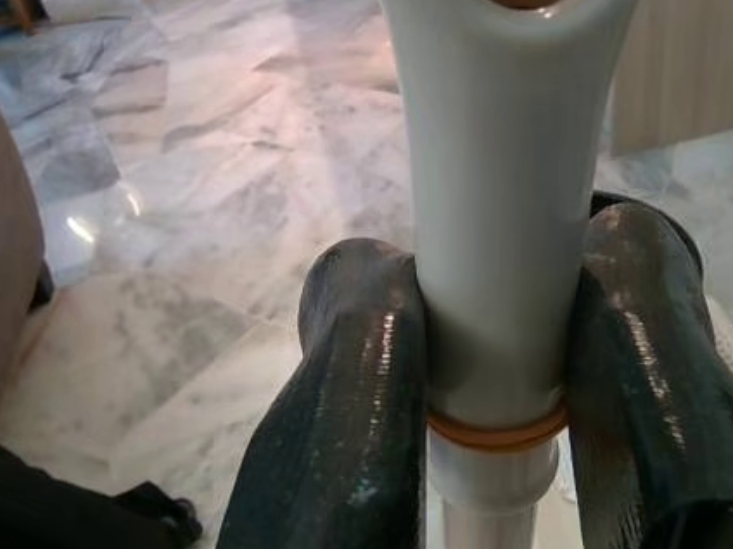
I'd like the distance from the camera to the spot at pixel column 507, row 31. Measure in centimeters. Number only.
5.9
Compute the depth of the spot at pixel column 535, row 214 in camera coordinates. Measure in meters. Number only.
0.071
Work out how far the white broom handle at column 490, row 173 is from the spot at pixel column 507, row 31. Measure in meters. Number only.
0.014
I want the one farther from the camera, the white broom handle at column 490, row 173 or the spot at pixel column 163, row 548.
spot at pixel column 163, row 548
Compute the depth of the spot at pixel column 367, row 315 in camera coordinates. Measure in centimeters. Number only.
7.3
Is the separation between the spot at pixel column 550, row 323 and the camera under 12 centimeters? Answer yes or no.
yes
